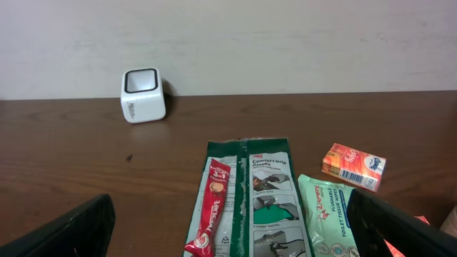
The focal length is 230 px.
Q: how far are the fingertips from the orange tissue pack at pixel 350,164? [mm] Number only.
Answer: 290
Am I to the right of the pale green wipes pack at pixel 325,195, meaning I should slide left? Write 1 for yes and 0 for no.
Answer: 0
Self-check: in my camera frame, up or down to aim at the packet at pixel 198,246?
Answer: down
Looking at this frame, should the TCP go left to align with the packet at pixel 198,246? Write 1 for yes and 0 for no.
Answer: 1
